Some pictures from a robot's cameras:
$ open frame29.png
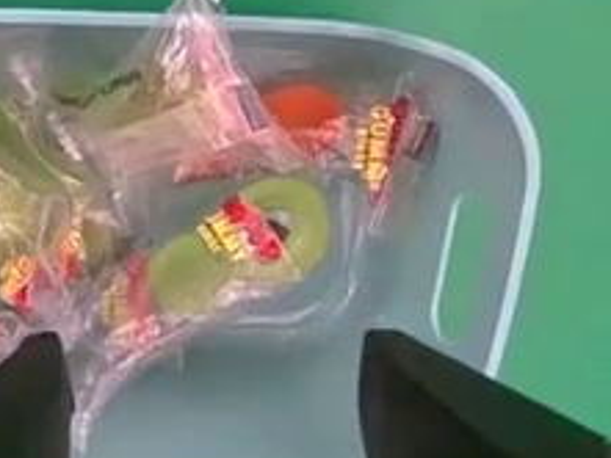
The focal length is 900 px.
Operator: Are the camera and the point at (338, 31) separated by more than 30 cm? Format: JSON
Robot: {"value": false}
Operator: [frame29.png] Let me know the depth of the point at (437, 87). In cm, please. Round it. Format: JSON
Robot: {"value_cm": 18}
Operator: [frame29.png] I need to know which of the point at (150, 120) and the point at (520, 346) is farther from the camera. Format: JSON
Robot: {"value": "point at (520, 346)"}
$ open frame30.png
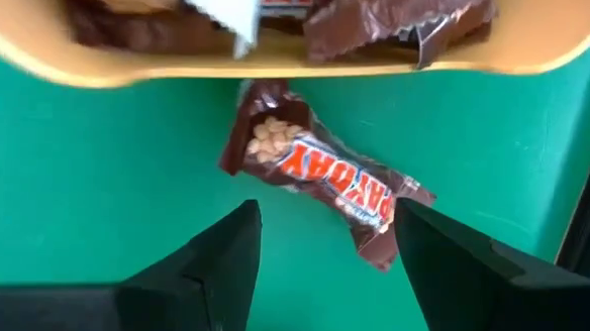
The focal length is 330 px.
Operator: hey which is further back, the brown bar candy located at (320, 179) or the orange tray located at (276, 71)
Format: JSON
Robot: {"value": "brown bar candy"}
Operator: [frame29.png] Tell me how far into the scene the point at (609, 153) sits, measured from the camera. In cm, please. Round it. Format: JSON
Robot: {"value_cm": 24}
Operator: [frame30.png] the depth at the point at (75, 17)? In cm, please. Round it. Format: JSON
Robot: {"value_cm": 8}
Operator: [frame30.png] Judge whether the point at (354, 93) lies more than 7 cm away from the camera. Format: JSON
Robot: {"value": true}
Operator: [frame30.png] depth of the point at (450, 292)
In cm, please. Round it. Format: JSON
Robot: {"value_cm": 7}
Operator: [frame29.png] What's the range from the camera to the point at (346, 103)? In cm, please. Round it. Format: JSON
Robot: {"value_cm": 20}
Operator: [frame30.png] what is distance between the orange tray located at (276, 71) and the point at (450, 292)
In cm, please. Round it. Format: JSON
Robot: {"value_cm": 7}
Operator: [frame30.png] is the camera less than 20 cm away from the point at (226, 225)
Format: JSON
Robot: {"value": true}
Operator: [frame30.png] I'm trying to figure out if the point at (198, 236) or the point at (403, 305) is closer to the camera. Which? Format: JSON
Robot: {"value": "point at (198, 236)"}
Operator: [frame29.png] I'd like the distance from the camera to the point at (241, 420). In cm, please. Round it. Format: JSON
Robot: {"value_cm": 21}
